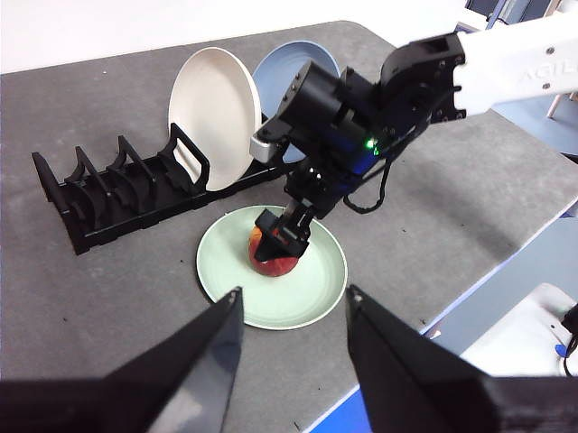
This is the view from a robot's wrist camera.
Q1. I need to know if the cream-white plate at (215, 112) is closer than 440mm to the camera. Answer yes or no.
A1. no

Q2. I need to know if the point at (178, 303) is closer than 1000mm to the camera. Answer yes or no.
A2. yes

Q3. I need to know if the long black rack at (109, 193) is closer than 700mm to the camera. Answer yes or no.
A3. yes

